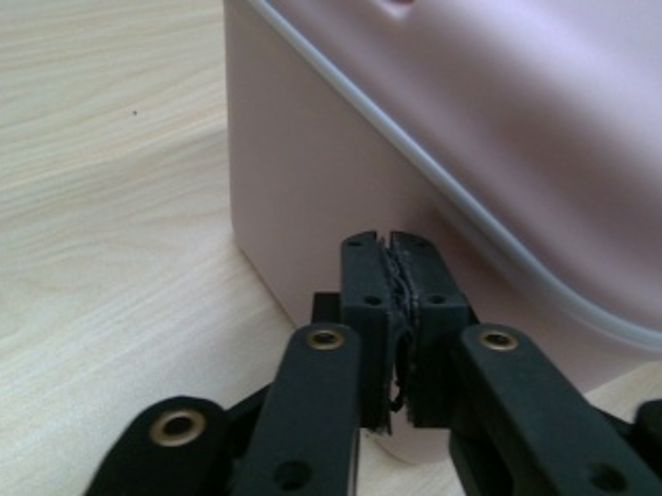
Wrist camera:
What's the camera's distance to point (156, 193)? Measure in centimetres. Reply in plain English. Point (156, 193) lies at roughly 24 centimetres from the camera.
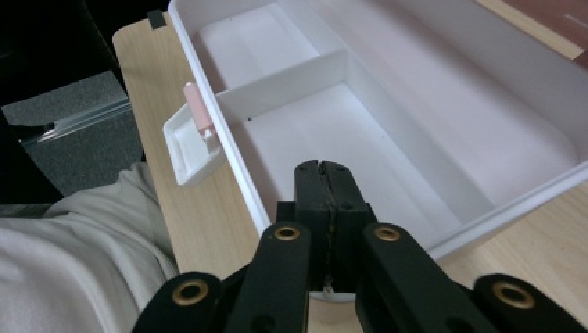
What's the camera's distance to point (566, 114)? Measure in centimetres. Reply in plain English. Point (566, 114) lies at roughly 14 centimetres from the camera.
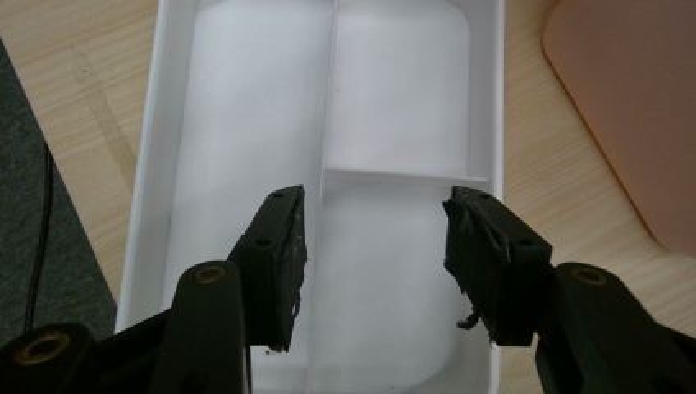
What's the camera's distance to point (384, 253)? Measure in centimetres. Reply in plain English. Point (384, 253) lies at roughly 18 centimetres from the camera.
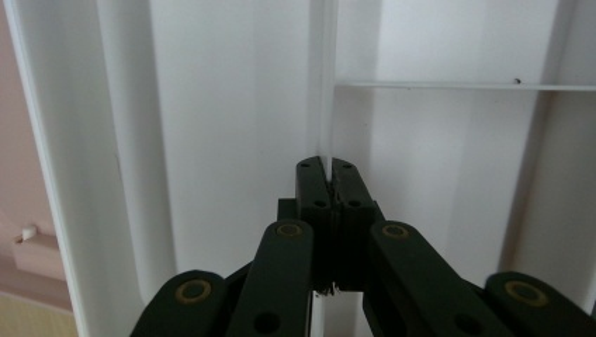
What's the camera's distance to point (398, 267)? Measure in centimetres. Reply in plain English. Point (398, 267) lies at roughly 6 centimetres from the camera.
